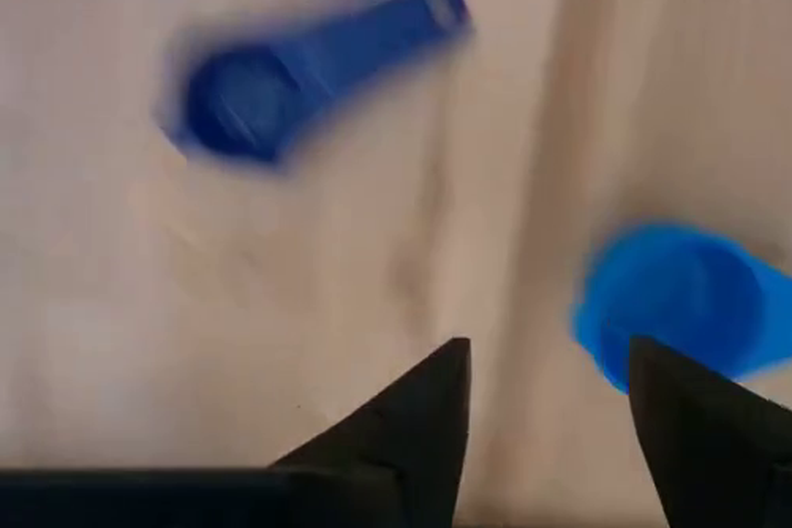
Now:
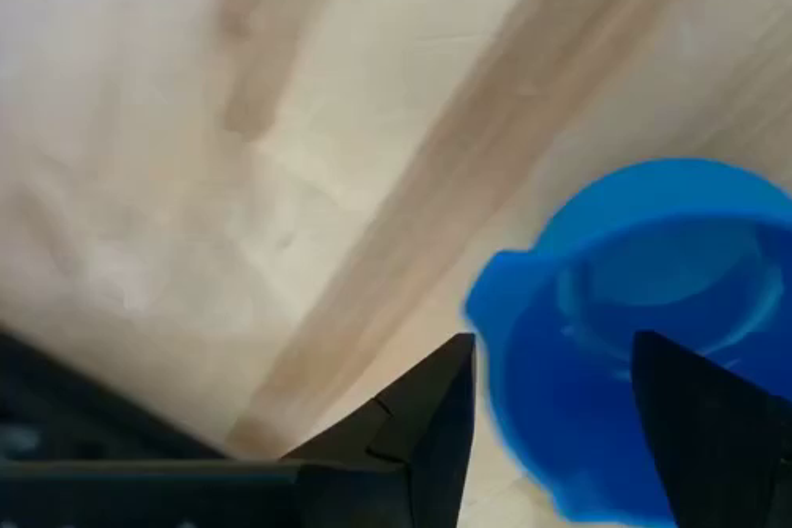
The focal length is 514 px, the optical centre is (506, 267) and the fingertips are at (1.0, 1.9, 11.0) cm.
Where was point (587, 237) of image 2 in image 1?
[611, 290]
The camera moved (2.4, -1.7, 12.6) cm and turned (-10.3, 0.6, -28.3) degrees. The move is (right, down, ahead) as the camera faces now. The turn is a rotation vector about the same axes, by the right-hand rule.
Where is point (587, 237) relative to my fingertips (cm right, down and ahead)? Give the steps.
In image 1: (611, 290)
Lens distortion: too large to triangulate
Estimated depth ≈ 9.0 cm
Right of the camera = (x - centre x) · depth / focal length = (587 - 506) · 9.0 / 514 = 1.4 cm
Down from the camera = (y - centre y) · depth / focal length = (237 - 267) · 9.0 / 514 = -0.5 cm
Offset = (right, down, depth) - fingertips = (1.4, -0.5, 9.0) - (1.0, 1.9, 11.0) = (0.4, -2.4, -2.0) cm
Is that point where the fingertips would close? no
